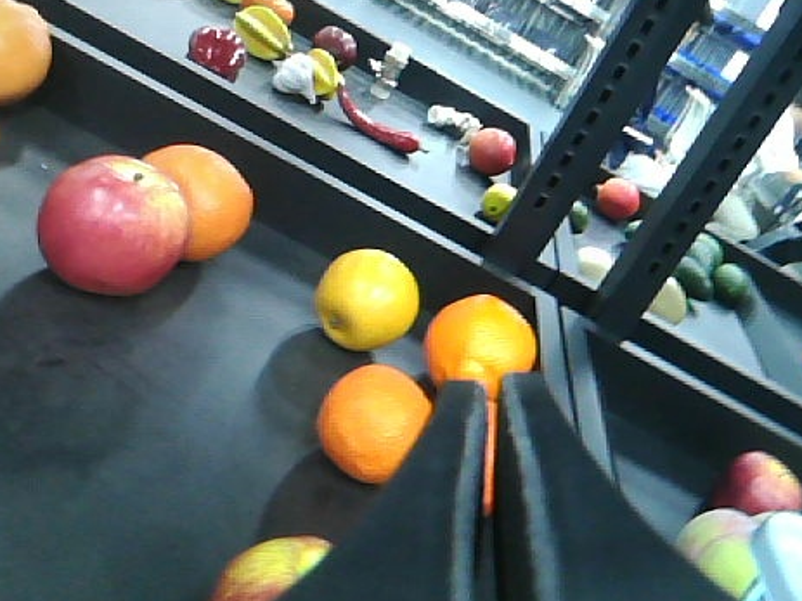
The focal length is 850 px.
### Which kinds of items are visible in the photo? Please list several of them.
Oranges, apples, a chili pepper, garlic, black trays

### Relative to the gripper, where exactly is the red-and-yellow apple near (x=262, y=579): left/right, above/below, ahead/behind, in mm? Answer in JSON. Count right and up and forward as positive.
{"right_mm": -92, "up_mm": -202, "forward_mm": 182}

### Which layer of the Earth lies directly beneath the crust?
The mantle

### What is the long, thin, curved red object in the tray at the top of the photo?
It appears to be a red chili pepper.

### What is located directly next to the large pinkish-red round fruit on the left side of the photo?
An orange is located directly next to the large pinkish-red fruit.

